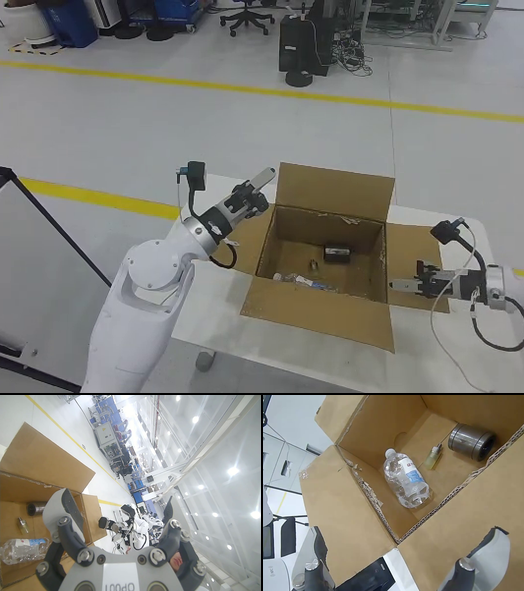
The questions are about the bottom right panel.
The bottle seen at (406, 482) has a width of 3.2 inches.
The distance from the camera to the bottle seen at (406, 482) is 13.3 inches.
